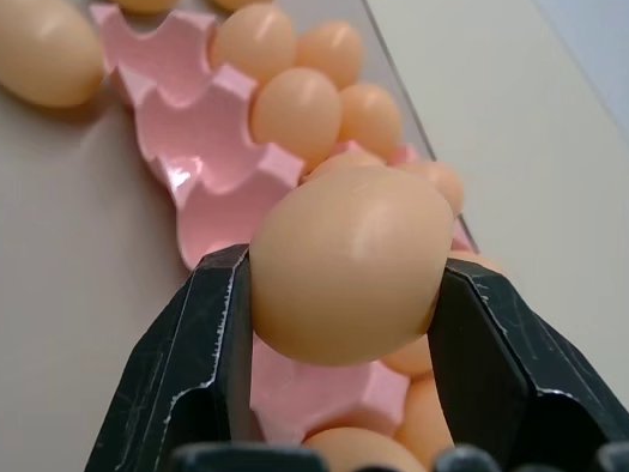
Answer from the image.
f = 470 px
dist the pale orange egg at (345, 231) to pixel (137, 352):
4.1 cm.
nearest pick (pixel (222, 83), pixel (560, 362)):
Pixel (560, 362).
